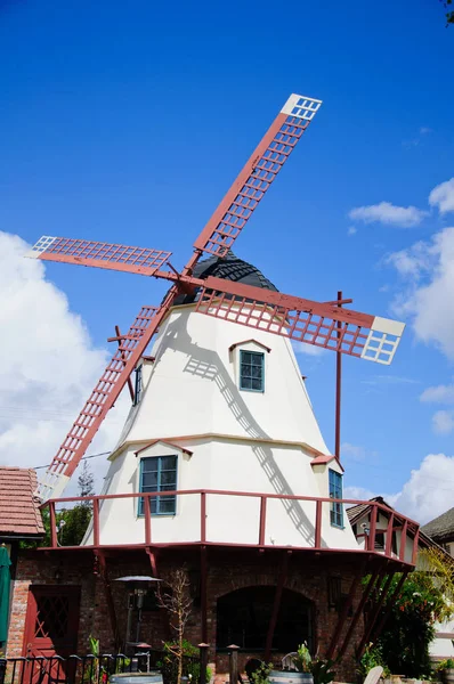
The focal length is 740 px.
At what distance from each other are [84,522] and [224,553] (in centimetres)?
1215

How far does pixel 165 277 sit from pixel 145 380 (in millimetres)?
2571

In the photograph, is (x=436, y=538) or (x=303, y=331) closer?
(x=303, y=331)

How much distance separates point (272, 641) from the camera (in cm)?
1523

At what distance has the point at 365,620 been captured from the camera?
17.8 m

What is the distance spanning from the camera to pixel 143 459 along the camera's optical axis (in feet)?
53.9

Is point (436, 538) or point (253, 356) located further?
point (436, 538)

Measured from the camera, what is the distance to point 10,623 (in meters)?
15.4

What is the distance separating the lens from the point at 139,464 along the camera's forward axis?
16453 mm

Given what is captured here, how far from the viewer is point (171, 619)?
14.9 metres

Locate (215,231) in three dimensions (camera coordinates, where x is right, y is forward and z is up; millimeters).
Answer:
(-302, 18797, 2778)

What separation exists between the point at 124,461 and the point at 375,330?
642cm

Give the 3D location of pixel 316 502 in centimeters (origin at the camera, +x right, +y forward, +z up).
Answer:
(188, 1561, -336)

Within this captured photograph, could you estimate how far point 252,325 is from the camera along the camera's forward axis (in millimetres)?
17391

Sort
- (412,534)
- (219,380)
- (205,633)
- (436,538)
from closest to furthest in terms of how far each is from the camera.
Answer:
(205,633) < (219,380) < (412,534) < (436,538)

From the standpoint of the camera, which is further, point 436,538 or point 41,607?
point 436,538

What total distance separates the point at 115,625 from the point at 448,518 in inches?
901

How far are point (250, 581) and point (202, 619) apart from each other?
140 centimetres

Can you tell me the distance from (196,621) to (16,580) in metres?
3.95

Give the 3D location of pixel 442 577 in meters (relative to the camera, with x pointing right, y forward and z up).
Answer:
(7.32, 25.38, -8.02)

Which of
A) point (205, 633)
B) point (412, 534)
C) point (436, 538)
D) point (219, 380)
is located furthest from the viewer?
point (436, 538)

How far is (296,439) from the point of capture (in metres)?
17.1

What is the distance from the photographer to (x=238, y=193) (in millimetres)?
19328
